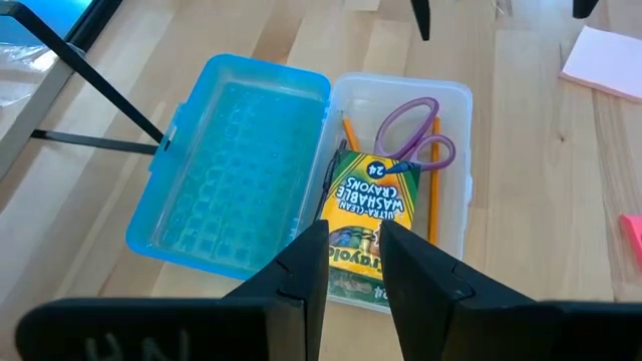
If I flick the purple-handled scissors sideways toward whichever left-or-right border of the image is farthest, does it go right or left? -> left
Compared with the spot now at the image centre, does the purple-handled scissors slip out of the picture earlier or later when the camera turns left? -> earlier
